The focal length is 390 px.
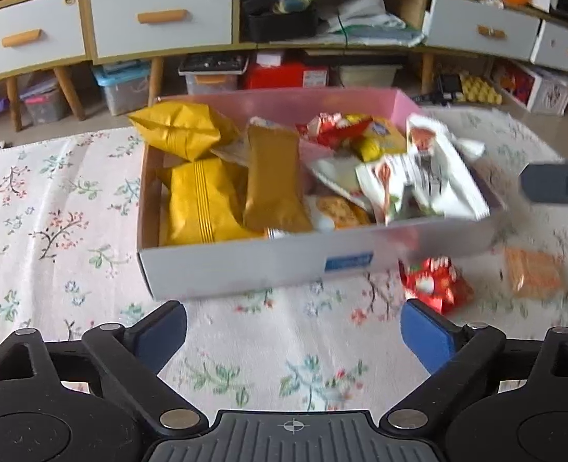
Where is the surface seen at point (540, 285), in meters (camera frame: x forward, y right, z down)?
(0.235, 0.184, 0.041)

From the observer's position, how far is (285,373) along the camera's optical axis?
211mm

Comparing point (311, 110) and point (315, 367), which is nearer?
point (315, 367)

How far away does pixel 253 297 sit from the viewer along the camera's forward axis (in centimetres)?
24.8

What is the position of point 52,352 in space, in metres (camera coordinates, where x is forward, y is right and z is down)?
(0.082, -0.058, 0.031)

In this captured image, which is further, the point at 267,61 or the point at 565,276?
the point at 267,61

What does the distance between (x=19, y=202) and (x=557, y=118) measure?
1.736m

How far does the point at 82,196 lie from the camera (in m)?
0.310

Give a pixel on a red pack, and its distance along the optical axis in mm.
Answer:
(435, 282), 215 mm

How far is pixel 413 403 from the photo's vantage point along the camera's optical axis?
0.215ft

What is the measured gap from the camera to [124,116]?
3.440 feet

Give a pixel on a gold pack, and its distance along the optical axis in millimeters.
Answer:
(274, 186), 243 millimeters

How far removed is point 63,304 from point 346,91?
32.1 centimetres

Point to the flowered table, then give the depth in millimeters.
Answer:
[8,227], 278 millimeters

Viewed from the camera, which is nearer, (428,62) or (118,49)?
(118,49)

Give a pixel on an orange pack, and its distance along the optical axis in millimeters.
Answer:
[531,272], 242 millimeters

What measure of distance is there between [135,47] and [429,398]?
1051 millimetres

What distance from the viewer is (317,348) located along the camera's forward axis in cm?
22.1

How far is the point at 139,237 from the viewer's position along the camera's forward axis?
0.212 m

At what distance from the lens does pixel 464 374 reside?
73mm

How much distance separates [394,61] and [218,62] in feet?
1.769
